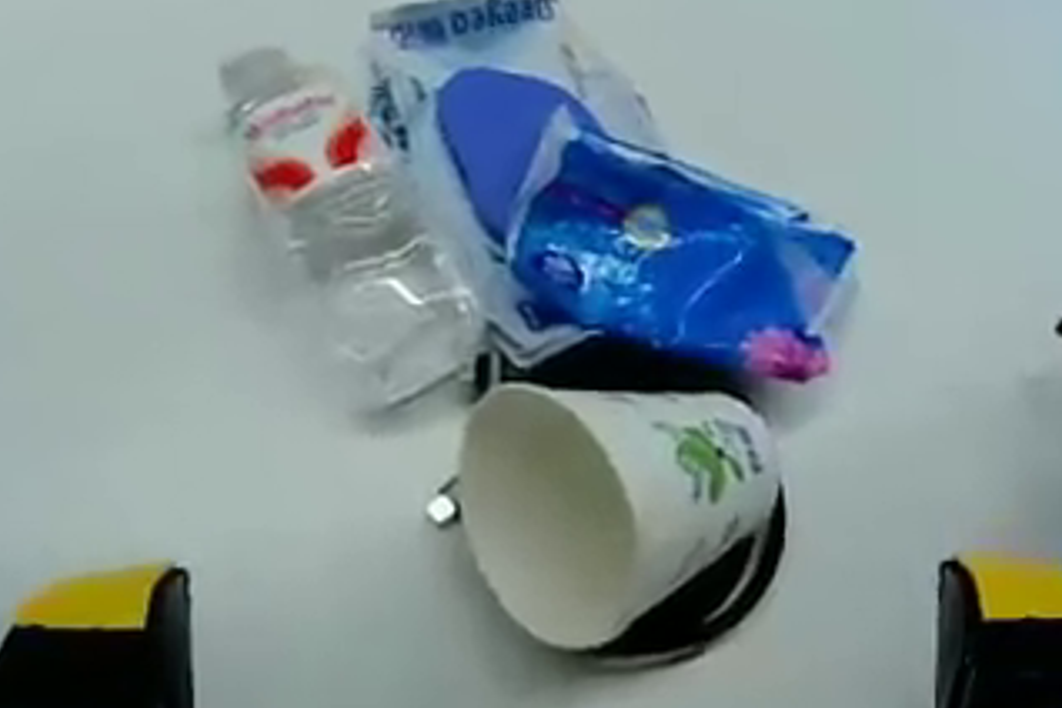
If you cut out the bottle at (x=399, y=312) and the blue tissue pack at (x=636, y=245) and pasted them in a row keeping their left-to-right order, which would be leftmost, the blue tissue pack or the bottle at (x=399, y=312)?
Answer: The bottle
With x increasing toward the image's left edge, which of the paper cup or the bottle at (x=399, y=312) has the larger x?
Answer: The bottle
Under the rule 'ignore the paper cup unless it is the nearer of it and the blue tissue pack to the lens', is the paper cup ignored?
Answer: No
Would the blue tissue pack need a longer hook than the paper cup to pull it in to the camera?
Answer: Yes
